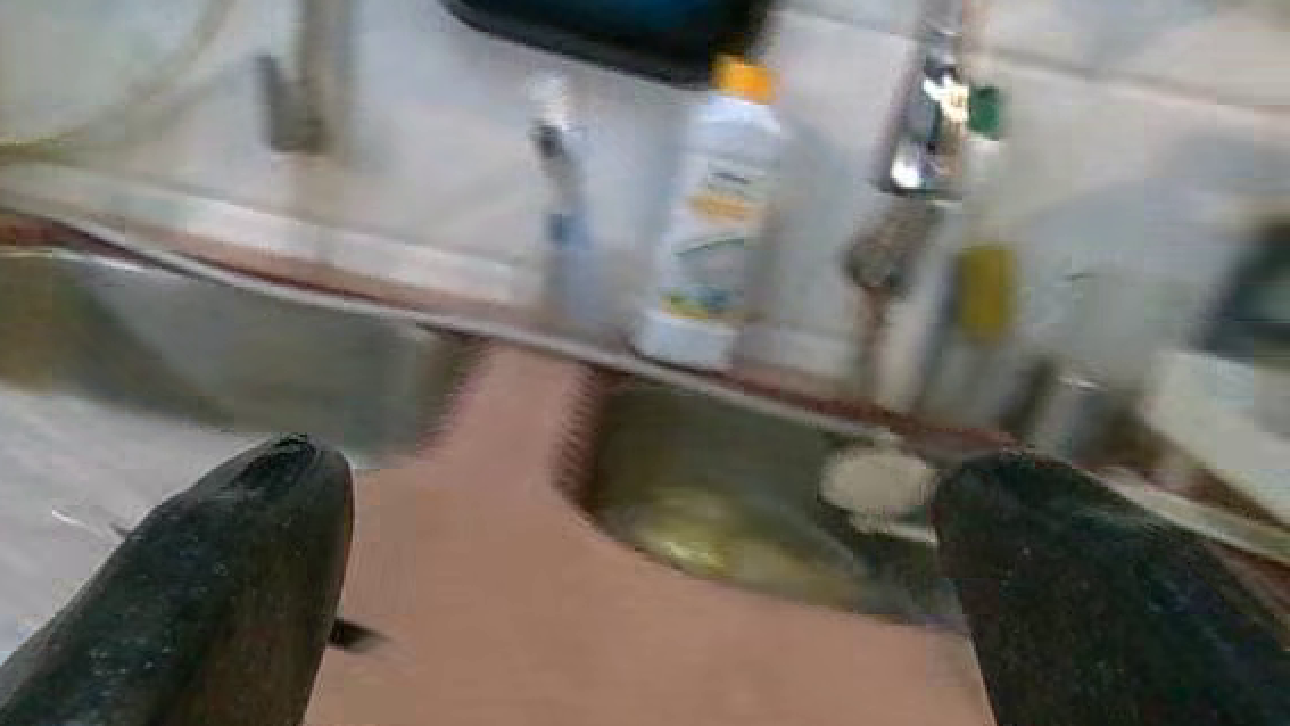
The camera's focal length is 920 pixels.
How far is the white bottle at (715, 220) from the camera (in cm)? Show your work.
Real size ≈ 22.3 cm
Edges: (676, 366), (758, 65)
Size in the image = √((758 − 676)² + (366 − 65)²) = 312 px
Depth = focal length × real size ÷ size in the image = 920 × 22.3 ÷ 312 = 65.8 cm
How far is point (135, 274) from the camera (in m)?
0.715
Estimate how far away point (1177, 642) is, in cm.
6.5
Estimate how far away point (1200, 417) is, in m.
0.600
